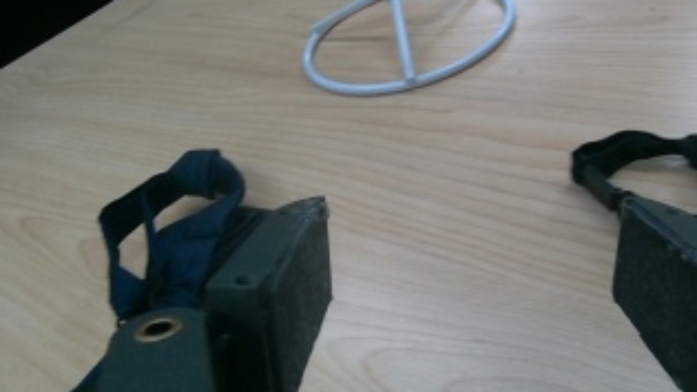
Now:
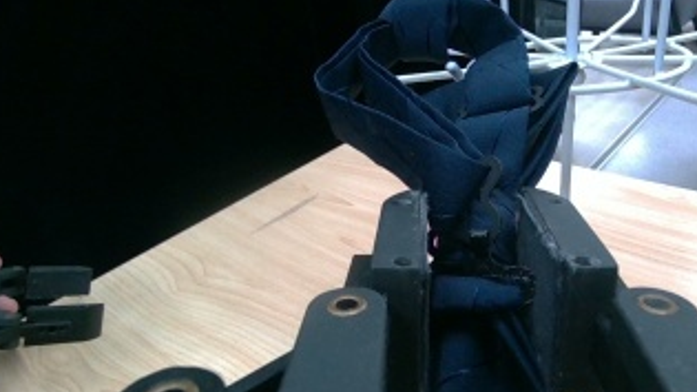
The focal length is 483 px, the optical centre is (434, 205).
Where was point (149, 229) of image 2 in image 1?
hidden
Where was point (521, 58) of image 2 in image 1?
moved
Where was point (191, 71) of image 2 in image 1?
out of view
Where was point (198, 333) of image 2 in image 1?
[37, 119]
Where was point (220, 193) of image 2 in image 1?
hidden
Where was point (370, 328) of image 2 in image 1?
on the gripper
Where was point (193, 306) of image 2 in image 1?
[34, 102]
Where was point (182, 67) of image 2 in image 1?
out of view
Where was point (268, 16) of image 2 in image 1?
out of view
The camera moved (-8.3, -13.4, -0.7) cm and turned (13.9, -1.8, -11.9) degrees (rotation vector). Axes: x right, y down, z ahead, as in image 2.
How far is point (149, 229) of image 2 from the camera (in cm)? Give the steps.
In image 1: hidden, so can't triangulate
Depth ≈ 102.1 cm
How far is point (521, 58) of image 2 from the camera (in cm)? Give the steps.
In image 1: it moved, so can't triangulate
Depth ≈ 11.9 cm
